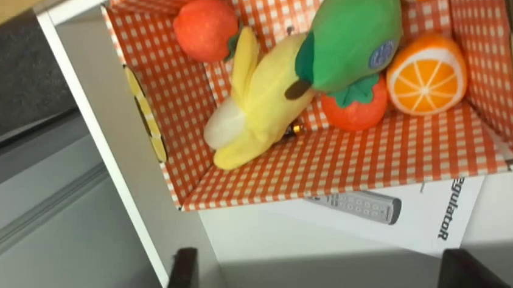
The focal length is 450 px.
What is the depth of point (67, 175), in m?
0.511
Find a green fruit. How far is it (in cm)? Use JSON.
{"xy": [357, 37], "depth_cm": 29.5}
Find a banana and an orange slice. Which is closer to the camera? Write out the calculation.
Banana: pixel (259, 102), depth ≈ 35.3 cm
Orange slice: pixel (425, 81), depth ≈ 31.9 cm
Comparison: 31.9 < 35.3
Answer: orange slice
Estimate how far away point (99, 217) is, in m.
0.543
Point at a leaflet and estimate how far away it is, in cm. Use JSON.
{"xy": [424, 223], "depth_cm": 40.1}
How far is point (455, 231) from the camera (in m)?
0.393
